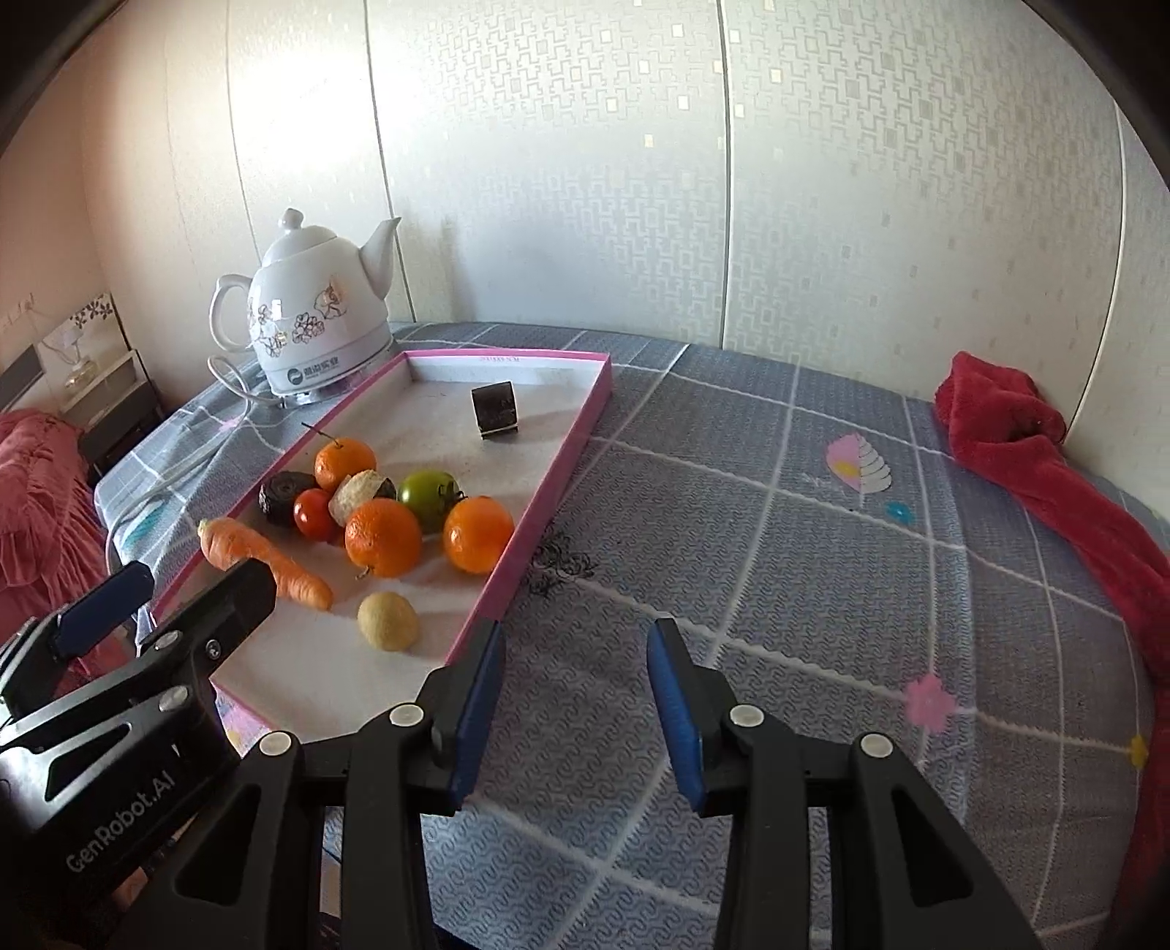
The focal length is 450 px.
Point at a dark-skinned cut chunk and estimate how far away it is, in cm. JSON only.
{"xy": [496, 408], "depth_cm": 27.1}
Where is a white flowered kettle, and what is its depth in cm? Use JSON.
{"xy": [322, 315], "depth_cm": 33.6}
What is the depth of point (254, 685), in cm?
16.4
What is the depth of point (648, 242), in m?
0.350
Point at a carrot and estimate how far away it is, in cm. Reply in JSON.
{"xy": [290, 577], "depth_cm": 19.0}
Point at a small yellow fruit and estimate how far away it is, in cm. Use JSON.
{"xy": [388, 620], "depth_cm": 16.8}
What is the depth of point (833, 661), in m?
0.160
